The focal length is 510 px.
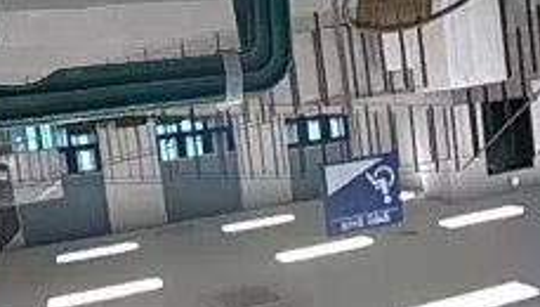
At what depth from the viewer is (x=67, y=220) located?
24.601 feet

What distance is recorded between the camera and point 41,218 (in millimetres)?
7369

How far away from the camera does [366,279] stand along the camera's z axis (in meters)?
4.79

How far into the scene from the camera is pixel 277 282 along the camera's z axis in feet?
16.35

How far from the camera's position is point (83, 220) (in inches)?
298.30
